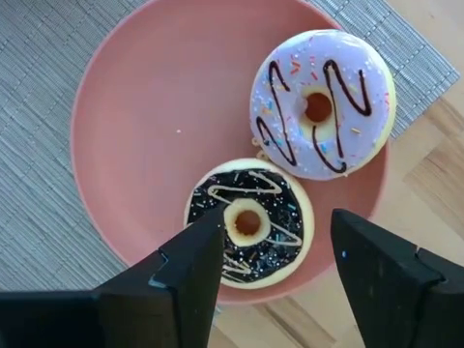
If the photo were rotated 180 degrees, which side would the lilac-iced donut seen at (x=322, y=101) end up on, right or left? left
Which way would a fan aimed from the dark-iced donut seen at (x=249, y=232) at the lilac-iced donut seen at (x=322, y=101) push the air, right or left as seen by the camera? right
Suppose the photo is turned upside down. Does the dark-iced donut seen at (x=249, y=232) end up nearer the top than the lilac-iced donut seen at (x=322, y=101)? yes
